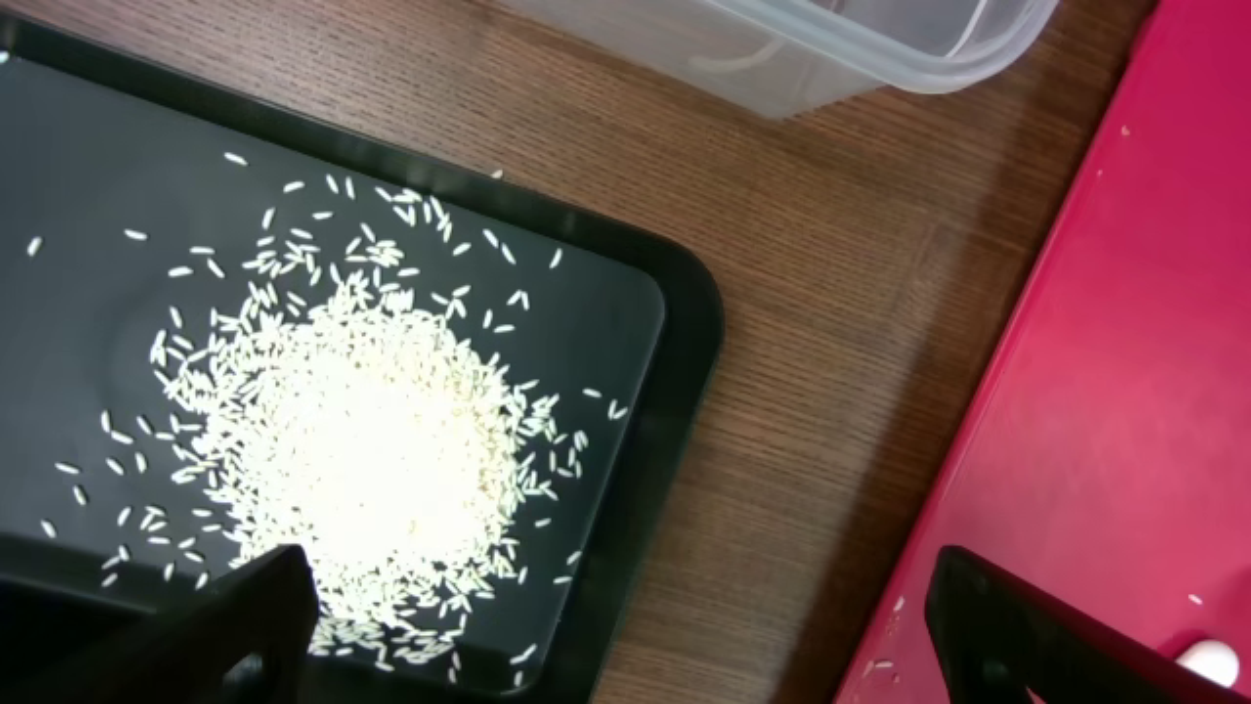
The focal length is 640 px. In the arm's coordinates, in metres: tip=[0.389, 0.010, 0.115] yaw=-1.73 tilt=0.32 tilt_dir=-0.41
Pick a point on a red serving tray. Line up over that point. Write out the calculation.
Red serving tray: pixel (1091, 489)
Where the gripper would land: (594, 399)
Error right in the image ≈ 0.192 m
Error up in the image ≈ -0.040 m
Image right, in the arm's axes = (cos(yaw), sin(yaw)) = (cos(-1.73), sin(-1.73)) = (-0.159, -0.987)
Image up, in the arm's axes = (-sin(yaw), cos(yaw)) = (0.987, -0.159)
Move = error right × image right + error up × image up = 0.192 × (-0.159, -0.987) + (-0.040) × (0.987, -0.159) = (-0.070, -0.183) m
Goal = tip + move = (0.389, 0.010) + (-0.070, -0.183) = (0.319, -0.173) m
Length of the move = √((-0.070)² + (-0.183)²) = 0.196 m
Already lined up (within 0.02 m)? 0.196 ≥ 0.02, so no
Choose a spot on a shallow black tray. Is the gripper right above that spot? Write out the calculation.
Shallow black tray: pixel (45, 568)
Where the gripper would land: (594, 399)
Error right in the image ≈ -0.183 m
Error up in the image ≈ -0.056 m
Image right, in the arm's axes = (cos(yaw), sin(yaw)) = (cos(-1.73), sin(-1.73)) = (-0.159, -0.987)
Image up, in the arm's axes = (-sin(yaw), cos(yaw)) = (0.987, -0.159)
Move = error right × image right + error up × image up = -0.183 × (-0.159, -0.987) + (-0.056) × (0.987, -0.159) = (-0.026, 0.190) m
Goal = tip + move = (0.389, 0.010) + (-0.026, 0.190) = (0.363, 0.200) m
Length of the move = √((-0.026)² + 0.190²) = 0.192 m
Lined up (within 0.02 m)? 0.192 ≥ 0.02, so no
